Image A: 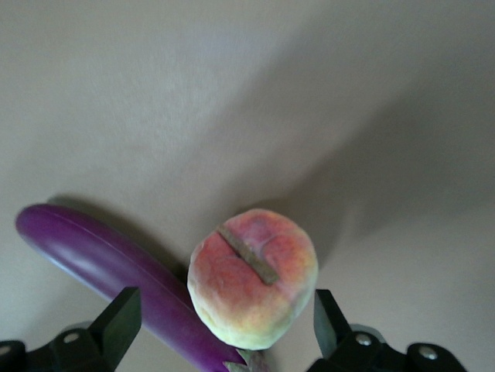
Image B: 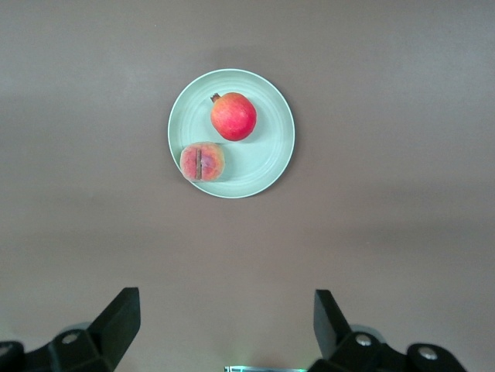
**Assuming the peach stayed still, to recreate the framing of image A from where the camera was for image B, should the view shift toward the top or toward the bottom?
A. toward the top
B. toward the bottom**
A

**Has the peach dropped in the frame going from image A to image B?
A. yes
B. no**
B

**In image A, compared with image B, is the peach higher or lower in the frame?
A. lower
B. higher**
A

